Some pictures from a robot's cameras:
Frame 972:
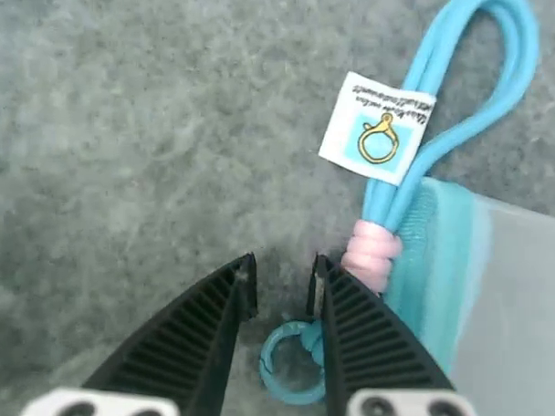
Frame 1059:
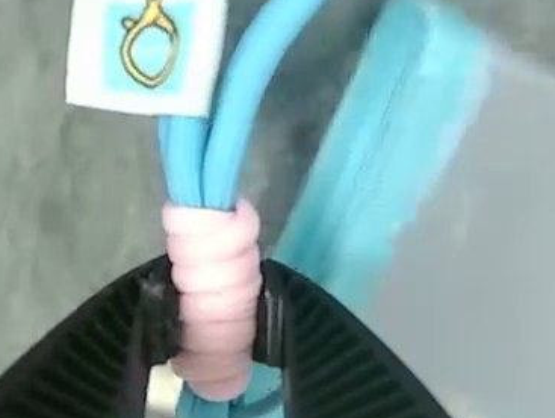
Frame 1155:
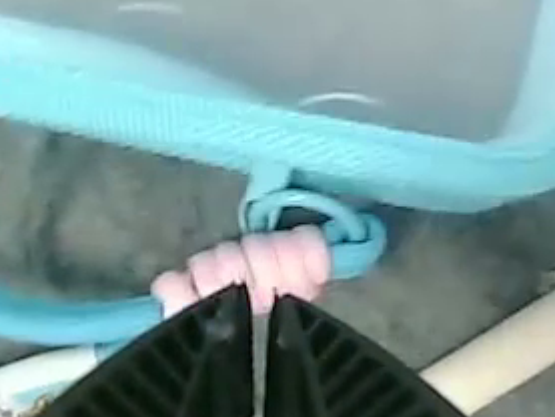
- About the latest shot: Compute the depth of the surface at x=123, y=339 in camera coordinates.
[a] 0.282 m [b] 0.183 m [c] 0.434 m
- b
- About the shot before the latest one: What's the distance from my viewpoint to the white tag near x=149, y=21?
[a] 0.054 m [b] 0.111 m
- b
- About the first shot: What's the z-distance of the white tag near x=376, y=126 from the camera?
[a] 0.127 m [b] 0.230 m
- a
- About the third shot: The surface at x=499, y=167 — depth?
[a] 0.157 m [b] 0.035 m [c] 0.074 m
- a
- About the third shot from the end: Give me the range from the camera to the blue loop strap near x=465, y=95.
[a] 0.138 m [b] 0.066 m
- a
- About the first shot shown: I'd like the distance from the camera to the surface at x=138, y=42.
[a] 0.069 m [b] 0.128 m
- b
